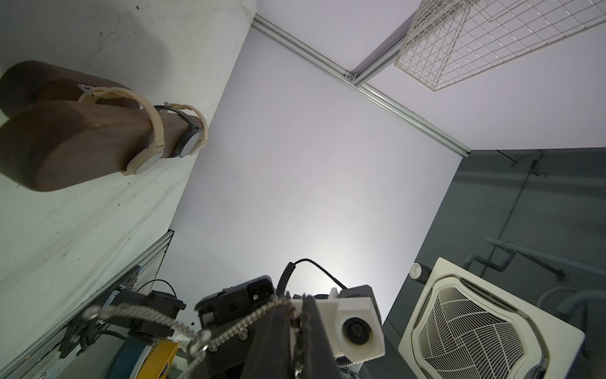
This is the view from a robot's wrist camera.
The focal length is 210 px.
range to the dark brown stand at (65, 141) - 4.3 inches
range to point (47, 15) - 6.1 inches
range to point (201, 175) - 29.7 inches
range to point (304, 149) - 31.3 inches
